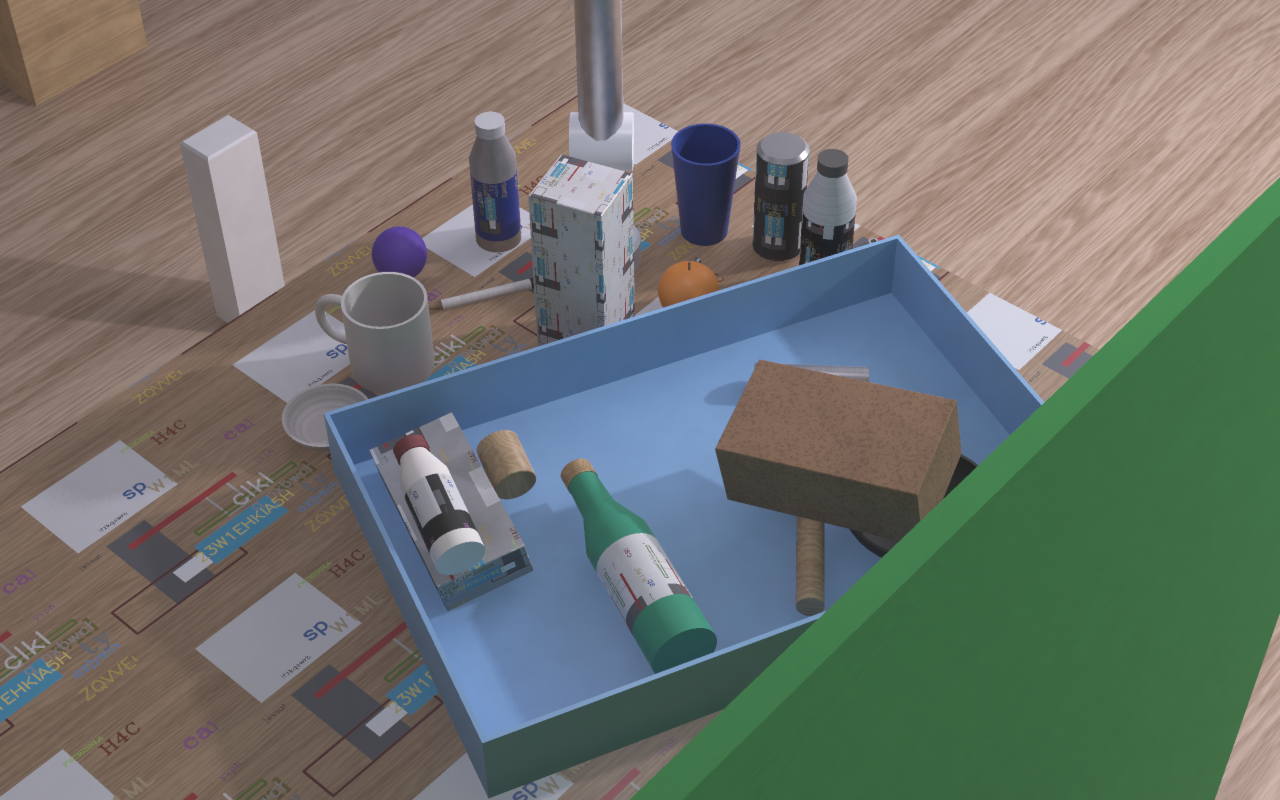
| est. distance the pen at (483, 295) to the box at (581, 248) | 0.21 m |
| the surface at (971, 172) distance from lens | 3.63 m |
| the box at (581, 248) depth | 1.79 m |
